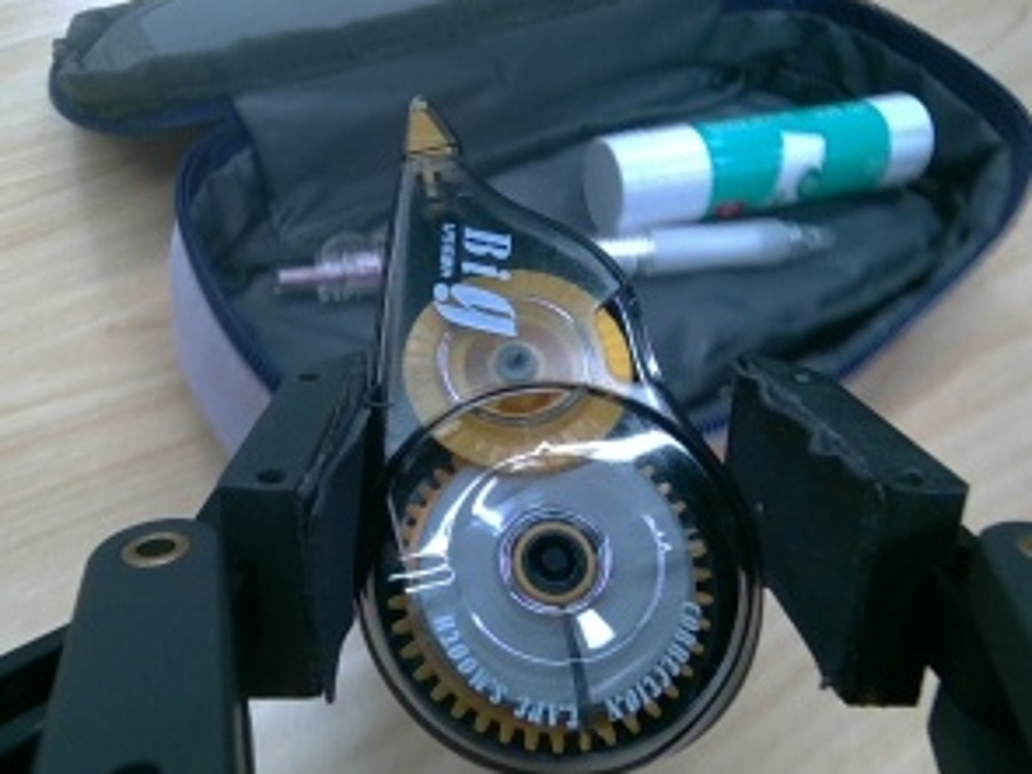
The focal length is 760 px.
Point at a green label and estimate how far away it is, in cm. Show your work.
Pixel: (757, 152)
Edge pixels: (790, 112), (805, 198)
Size in the image = sqrt((805 - 790)**2 + (198 - 112)**2) = 87 px
Actual size ~ 2.3 cm
Depth = focal length * actual size / size in the image = 760 * 2.3 / 87 = 20.1 cm
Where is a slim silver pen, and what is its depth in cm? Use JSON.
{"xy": [704, 250], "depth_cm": 19.7}
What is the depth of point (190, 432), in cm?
17.5
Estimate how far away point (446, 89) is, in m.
0.202
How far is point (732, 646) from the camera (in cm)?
8.8
